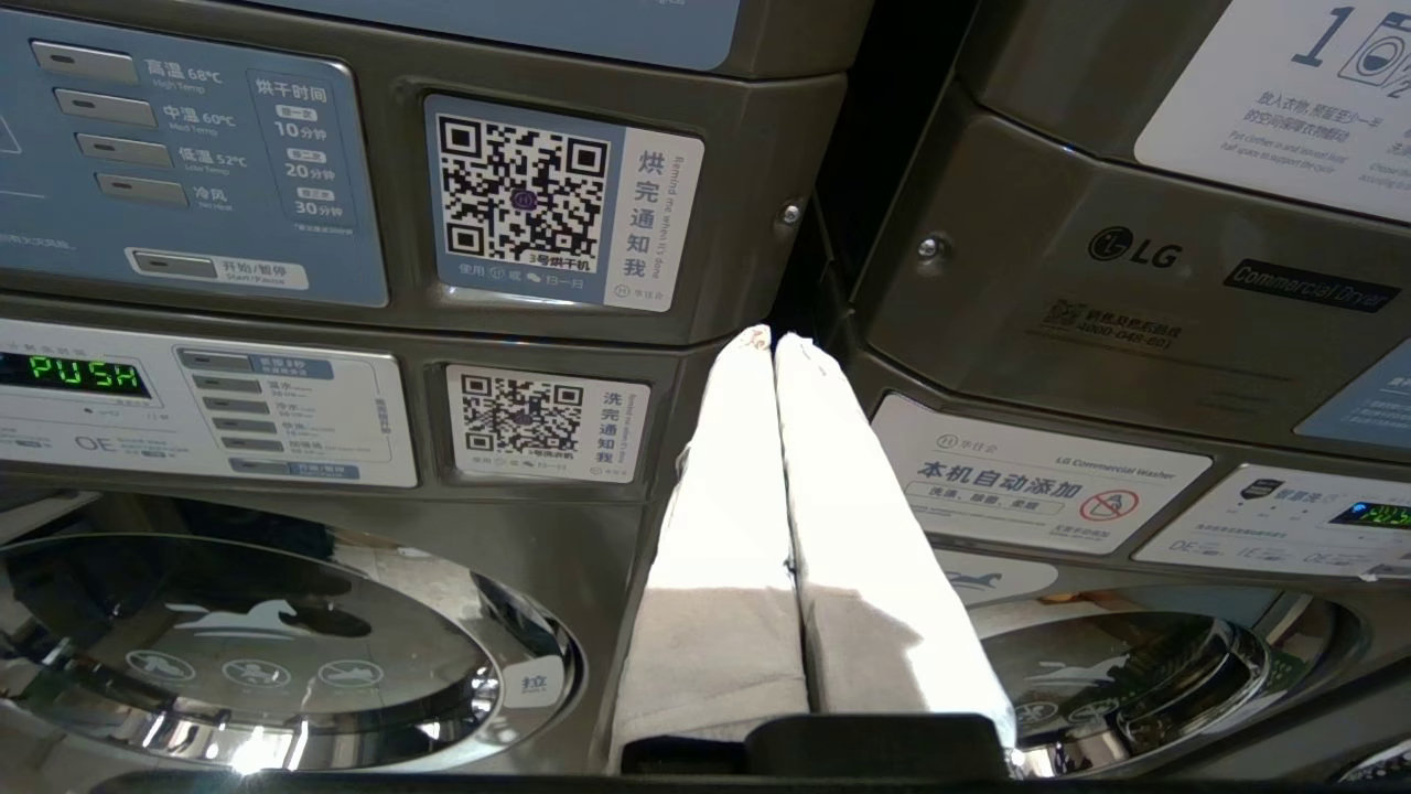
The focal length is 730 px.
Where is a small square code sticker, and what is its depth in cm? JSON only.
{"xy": [541, 426], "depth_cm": 38.0}
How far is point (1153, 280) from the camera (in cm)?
30.2
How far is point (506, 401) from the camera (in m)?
0.36
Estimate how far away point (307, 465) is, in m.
0.39
